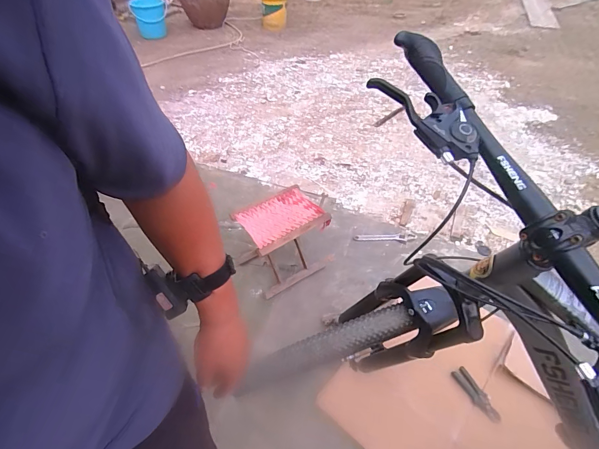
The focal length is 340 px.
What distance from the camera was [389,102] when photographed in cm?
246.1

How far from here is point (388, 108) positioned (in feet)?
7.918

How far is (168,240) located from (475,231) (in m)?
1.562

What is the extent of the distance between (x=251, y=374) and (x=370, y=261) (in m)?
0.805

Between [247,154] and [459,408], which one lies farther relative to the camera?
[247,154]

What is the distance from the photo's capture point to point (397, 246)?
1534mm

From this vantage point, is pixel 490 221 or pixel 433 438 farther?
pixel 490 221

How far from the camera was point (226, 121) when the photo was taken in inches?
91.36

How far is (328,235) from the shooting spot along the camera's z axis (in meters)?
1.608

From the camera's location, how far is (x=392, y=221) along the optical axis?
5.459 ft

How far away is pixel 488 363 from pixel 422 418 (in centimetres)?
29.7

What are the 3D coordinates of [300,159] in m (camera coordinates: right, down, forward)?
(-0.001, -0.382, 2.020)

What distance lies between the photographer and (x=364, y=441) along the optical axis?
3.279 ft

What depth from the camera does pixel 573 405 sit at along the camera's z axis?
59.1cm

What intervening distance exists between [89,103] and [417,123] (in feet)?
1.135

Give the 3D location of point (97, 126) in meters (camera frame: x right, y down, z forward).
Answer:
(-0.116, -0.056, 0.190)

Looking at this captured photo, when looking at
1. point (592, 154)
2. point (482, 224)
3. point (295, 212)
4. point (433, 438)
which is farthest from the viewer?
point (592, 154)

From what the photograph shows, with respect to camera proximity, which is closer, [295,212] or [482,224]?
[295,212]

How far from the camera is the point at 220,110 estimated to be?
96.27 inches

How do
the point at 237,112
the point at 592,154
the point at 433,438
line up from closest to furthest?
1. the point at 433,438
2. the point at 592,154
3. the point at 237,112

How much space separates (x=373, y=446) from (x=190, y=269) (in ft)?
3.018

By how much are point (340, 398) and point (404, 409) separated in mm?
201

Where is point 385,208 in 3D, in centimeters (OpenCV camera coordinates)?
(43.1, -8.1, 173.6)
